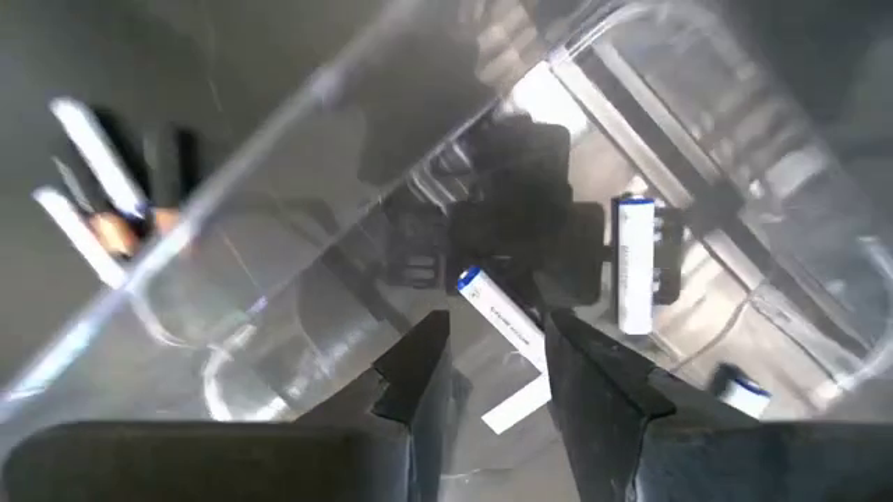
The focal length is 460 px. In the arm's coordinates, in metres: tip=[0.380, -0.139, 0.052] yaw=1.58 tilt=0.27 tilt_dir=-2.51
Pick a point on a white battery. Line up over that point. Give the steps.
White battery: at (501, 320)
Where the gripper would land: (504, 292)
Gap right in the image: about -0.001 m
Gap up in the image: about -0.009 m
Image right, in the arm's axes = (cos(yaw), sin(yaw)) = (cos(1.58), sin(1.58)) = (-0.009, 1.000)
Image up, in the arm's axes = (-sin(yaw), cos(yaw)) = (-1.000, -0.009)
Move = gap right * image right + gap up * image up = -0.001 * (-0.009, 1.000) + (-0.009) * (-1.000, -0.009) = (0.009, -0.001) m
New position = tip + move = (0.380, -0.139) + (0.009, -0.001) = (0.389, -0.140) m
Distance to move = sqrt(0.009^2 + (-0.001)^2) = 0.009 m
Lined up before moving (within 0.02 m)? 0.009 < 0.02, so yes
